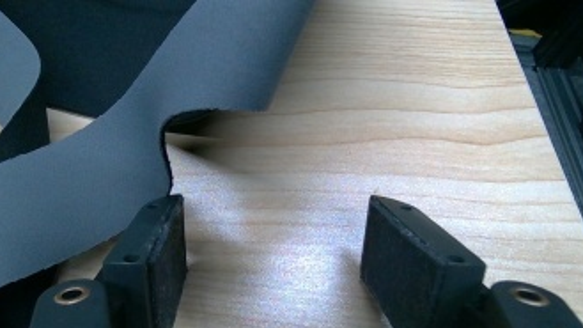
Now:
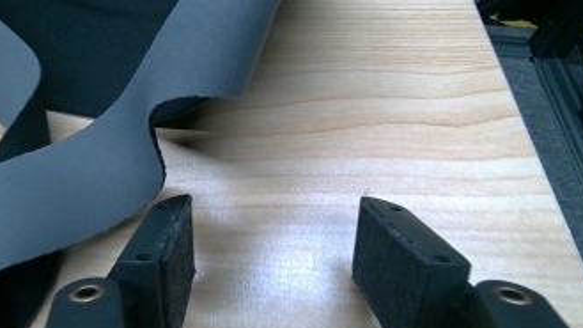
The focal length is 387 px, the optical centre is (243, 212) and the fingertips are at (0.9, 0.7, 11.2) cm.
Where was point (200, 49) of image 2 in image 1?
[224, 56]
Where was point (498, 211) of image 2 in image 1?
[523, 235]
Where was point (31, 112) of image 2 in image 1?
[29, 111]
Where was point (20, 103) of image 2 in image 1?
[17, 101]
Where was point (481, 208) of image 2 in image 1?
[506, 232]
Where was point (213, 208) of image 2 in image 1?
[223, 221]
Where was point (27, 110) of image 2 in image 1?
[25, 109]
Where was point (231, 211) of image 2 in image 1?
[240, 226]
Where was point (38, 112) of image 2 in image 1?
[36, 112]
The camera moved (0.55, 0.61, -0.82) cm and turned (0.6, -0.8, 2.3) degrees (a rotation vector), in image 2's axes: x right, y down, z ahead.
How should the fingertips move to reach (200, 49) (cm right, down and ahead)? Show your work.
Match in image 1: (224, 56)
Lens distortion: small
Without the rotation = (224, 56) rotated by (-0.6, 0.8, -2.3) degrees = (223, 62)
Shift in x = 223 - 200 = 23 px
Pixels from centre = 223 - 243 = -20 px
Depth = (focal length * move right - pixels from centre * move ahead) / shift = (387 * 0.55 - (-20) * (-0.82)) / 23 = (212.85 - 16.4) / 23 = 196.45 / 23 = 8.5 cm
Right of the camera = (x - centre x) * depth / focal length = (200 - 243) * 8.5 / 387 = -0.9 cm
Down from the camera = (y - centre y) * depth / focal length = (49 - 212) * 8.5 / 387 = -3.6 cm
Offset = (right, down, depth) - fingertips = (-0.9, -3.6, 8.5) - (0.9, 0.7, 11.2) = (-1.8, -4.3, -2.7) cm
Would the fingertips close on that exact spot? no
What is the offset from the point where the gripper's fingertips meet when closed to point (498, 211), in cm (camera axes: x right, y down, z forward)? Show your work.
Match in image 1: (523, 235)
Lens distortion: small
Without the rotation = (523, 235) rotated by (-0.6, 0.8, -2.3) degrees = (532, 228)
Shift in x = 532 - 498 = 34 px
Pixels from centre = 532 - 243 = 289 px
Depth = (focal length * move right - pixels from centre * move ahead) / shift = (387 * 0.55 - 289 * (-0.82)) / 34 = (212.85 - (-236.98)) / 34 = 449.83 / 34 = 13.2 cm
Right of the camera = (x - centre x) * depth / focal length = (498 - 243) * 13.2 / 387 = 8.7 cm
Down from the camera = (y - centre y) * depth / focal length = (211 - 212) * 13.2 / 387 = 0.0 cm
Offset = (right, down, depth) - fingertips = (8.7, 0.0, 13.2) - (0.9, 0.7, 11.2) = (7.8, -0.7, 2.0) cm
Would the fingertips close on that exact spot? no
